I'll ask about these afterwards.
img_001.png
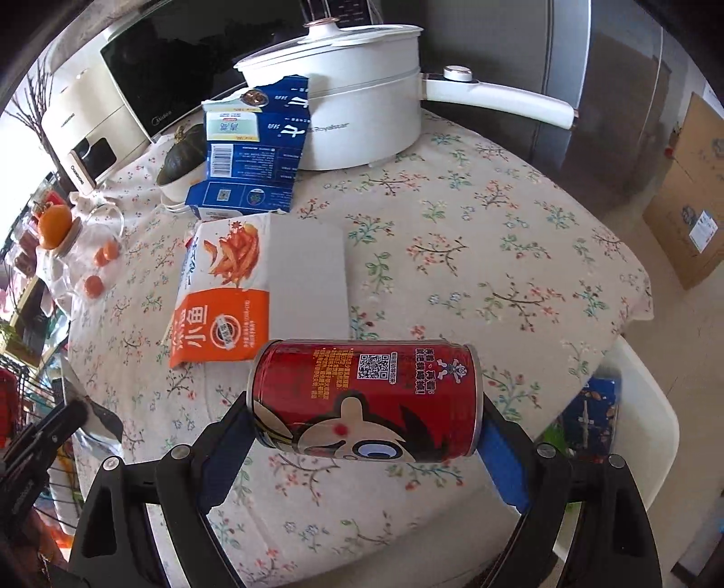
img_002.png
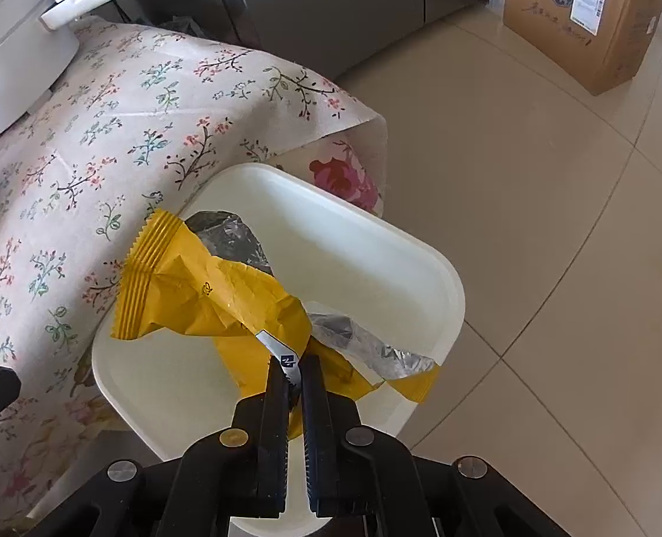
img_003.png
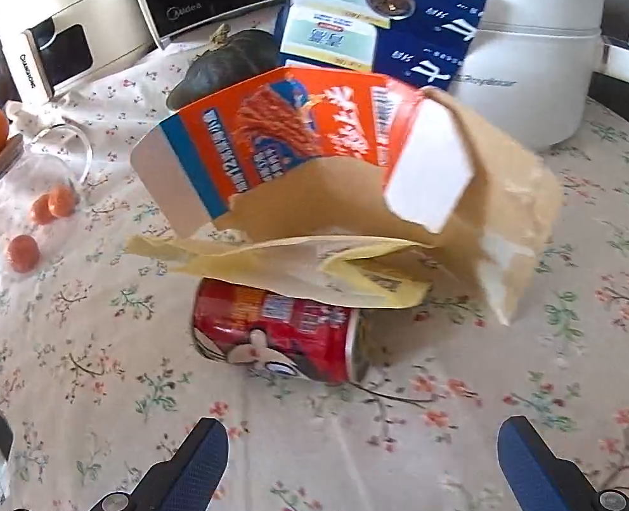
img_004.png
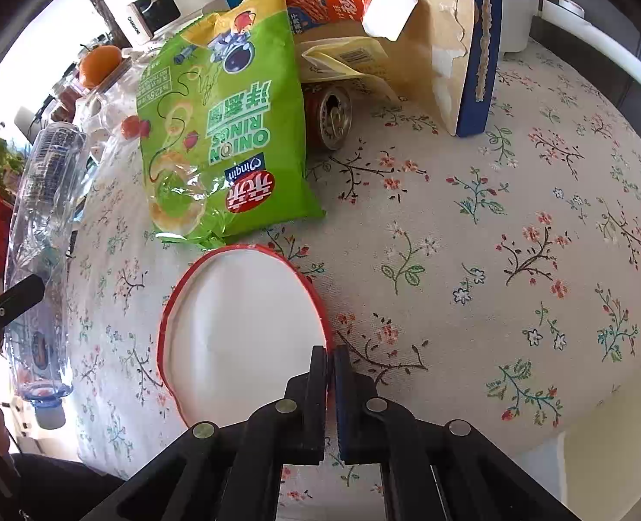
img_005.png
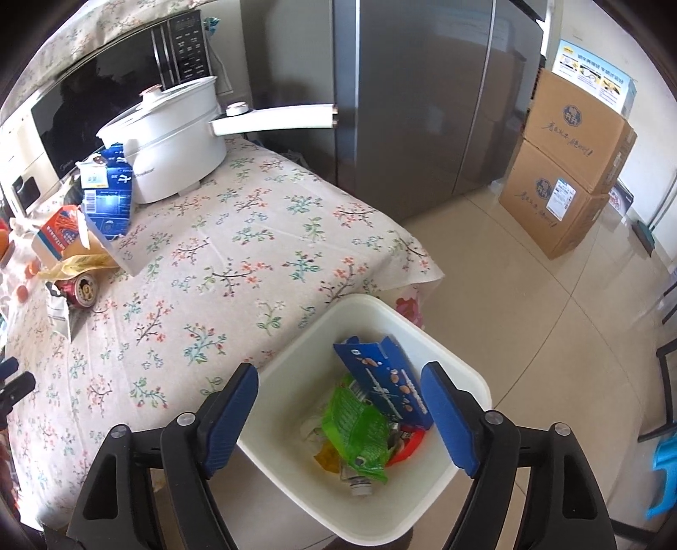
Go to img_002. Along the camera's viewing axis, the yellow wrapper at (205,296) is 10.9 centimeters out.
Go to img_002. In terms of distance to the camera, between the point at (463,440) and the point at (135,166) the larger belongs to the point at (463,440).
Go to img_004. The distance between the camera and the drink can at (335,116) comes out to 16.4 centimeters.
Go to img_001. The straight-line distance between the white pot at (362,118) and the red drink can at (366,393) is 28.7 centimeters.
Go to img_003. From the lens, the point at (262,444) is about 17.9 centimeters away.
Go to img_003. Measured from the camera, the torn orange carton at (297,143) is 20.7 centimeters away.
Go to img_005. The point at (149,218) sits 33.7 centimeters from the camera.
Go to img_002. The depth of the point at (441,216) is 53.5 centimeters.
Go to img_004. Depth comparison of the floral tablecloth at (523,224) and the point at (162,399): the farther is the point at (162,399).
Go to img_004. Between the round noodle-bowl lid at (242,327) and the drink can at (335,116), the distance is 14.9 centimeters.
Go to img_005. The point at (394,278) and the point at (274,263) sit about 14.4 centimeters from each other.
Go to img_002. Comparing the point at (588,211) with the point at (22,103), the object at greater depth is the point at (588,211).
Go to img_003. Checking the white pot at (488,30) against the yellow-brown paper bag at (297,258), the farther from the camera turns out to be the white pot.
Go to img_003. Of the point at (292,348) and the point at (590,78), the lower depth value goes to the point at (292,348).
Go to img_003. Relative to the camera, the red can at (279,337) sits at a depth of 17.1 centimeters.
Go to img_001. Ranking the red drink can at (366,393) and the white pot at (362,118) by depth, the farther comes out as the white pot.
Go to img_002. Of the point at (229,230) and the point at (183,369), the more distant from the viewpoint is the point at (183,369).
